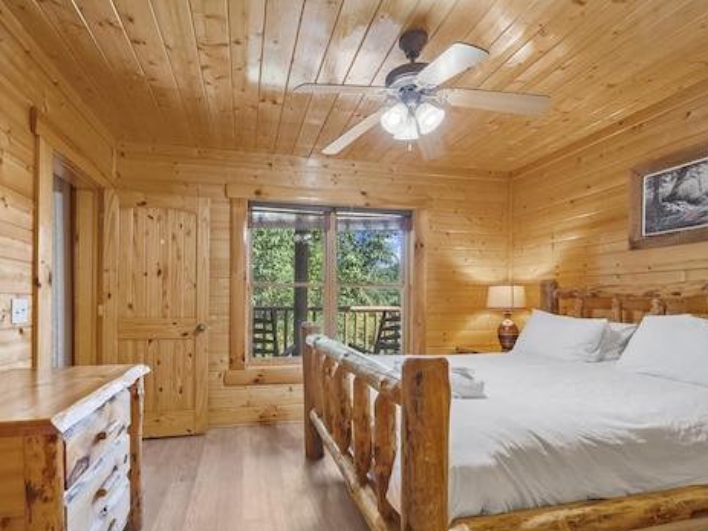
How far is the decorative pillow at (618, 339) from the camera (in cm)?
265.0
